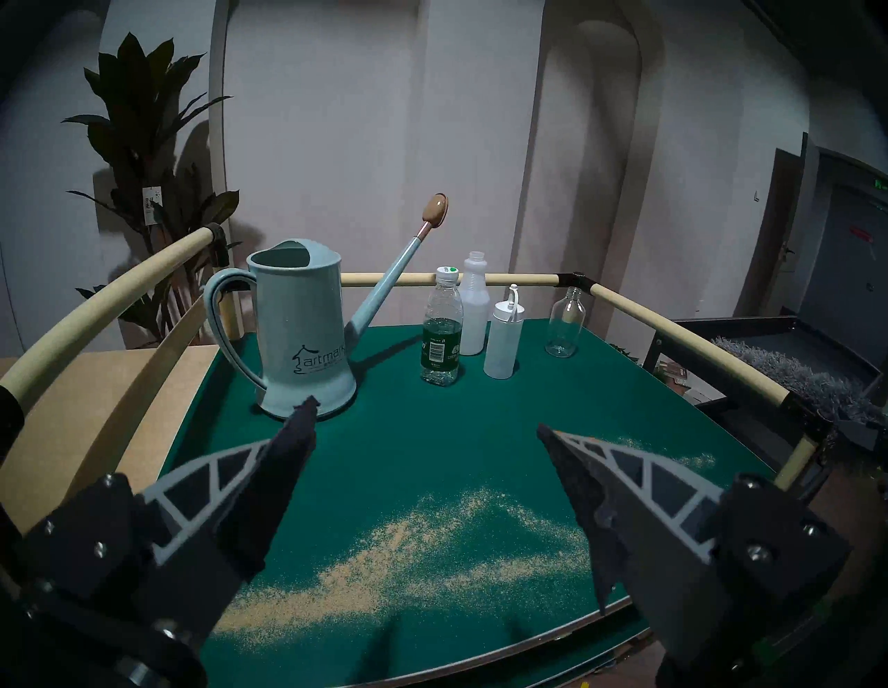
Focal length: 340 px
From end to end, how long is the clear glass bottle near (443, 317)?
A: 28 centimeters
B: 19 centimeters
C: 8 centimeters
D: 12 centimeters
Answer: B
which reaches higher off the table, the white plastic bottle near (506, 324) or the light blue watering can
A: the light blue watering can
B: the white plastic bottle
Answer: A
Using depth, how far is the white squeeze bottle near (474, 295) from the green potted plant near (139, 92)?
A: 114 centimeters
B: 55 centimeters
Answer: A
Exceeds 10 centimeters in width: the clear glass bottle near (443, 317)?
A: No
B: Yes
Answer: A
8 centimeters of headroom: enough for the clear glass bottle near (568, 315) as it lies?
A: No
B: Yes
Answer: A
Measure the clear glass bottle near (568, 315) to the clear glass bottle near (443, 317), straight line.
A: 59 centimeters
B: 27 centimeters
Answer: B
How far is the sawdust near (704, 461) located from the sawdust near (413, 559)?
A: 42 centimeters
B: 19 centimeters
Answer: A
